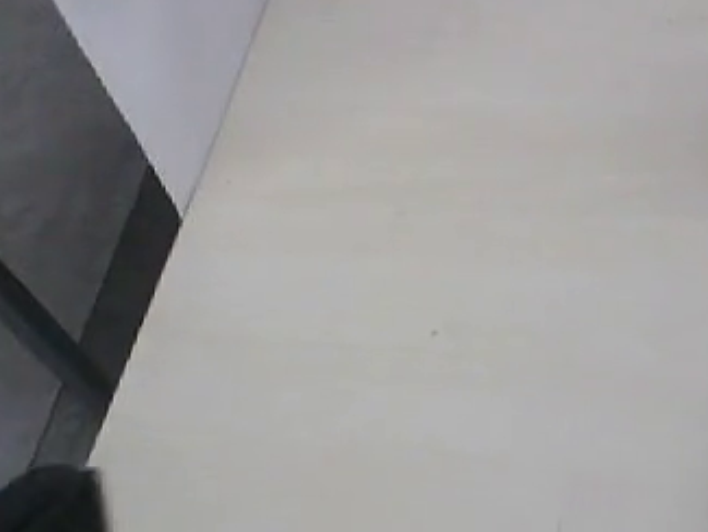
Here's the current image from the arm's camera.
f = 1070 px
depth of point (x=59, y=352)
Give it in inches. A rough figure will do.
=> Close to 53 in.
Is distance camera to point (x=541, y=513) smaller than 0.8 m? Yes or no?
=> Yes.
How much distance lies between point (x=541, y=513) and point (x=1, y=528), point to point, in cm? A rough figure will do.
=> That's roughly 30 cm.
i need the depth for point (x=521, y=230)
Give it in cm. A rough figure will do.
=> 46 cm from the camera.
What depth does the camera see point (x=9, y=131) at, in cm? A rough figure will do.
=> About 177 cm from the camera.
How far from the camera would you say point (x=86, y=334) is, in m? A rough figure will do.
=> I'd estimate 1.48 m.
